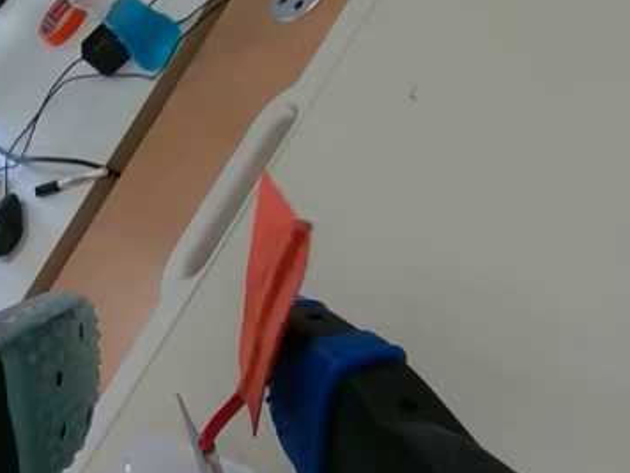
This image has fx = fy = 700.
Question: Moving sideways at a steady speed, the blue liquid would exit the picture quickest by heading which way, left or right?
Answer: left

Question: Drag the blue liquid horizontally toward the nearest side edge of the frame. Which of its sides is at the front, right or left?
Answer: left

